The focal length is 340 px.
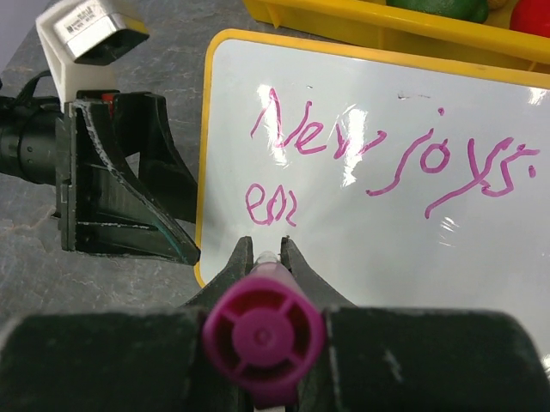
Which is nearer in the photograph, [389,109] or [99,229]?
[389,109]

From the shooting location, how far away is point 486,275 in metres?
0.177

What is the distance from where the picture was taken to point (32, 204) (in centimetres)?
43.2

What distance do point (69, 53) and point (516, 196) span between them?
261mm

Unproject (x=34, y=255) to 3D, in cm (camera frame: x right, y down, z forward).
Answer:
(-29.1, 6.0, 40.6)

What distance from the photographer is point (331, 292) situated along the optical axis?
88 mm

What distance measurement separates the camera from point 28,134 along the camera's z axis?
227 millimetres

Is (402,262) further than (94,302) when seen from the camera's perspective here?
No

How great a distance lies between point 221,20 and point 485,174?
0.378 metres

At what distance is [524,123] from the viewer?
0.154m

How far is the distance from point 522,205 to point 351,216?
86 mm

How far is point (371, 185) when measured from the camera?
0.194 meters

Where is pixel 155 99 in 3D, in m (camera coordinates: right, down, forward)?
(-0.094, -0.086, 0.266)

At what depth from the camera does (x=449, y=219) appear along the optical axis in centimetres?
17.9

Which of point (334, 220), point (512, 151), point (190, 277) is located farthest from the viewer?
point (190, 277)

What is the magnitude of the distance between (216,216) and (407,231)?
139 millimetres

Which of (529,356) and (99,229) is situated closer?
(529,356)

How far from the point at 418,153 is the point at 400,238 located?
5.0 centimetres

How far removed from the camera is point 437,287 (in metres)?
0.191

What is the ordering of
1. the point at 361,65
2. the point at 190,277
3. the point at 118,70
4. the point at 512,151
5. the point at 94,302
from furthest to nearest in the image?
the point at 118,70, the point at 94,302, the point at 190,277, the point at 361,65, the point at 512,151

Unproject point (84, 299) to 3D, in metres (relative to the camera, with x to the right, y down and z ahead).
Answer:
(-0.207, 0.101, 0.364)

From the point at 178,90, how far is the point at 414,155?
0.321 m

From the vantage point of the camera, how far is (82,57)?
0.673 feet
